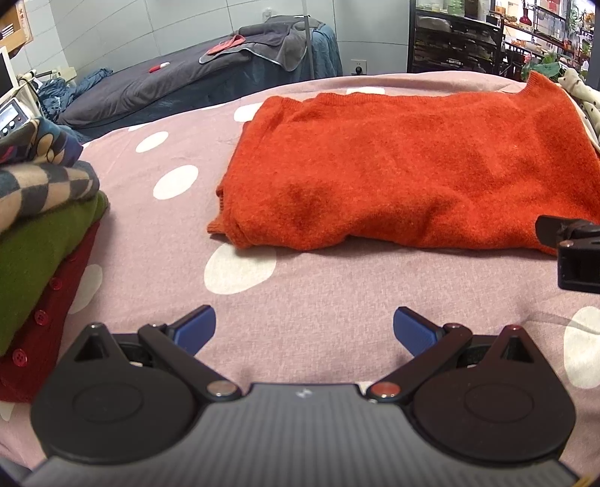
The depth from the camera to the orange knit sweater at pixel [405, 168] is 24.4 centimeters.
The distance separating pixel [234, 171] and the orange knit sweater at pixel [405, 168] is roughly 17.4 centimeters.
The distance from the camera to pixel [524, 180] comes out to 21.8 centimeters.
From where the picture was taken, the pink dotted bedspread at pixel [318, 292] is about 22.7 centimeters away.
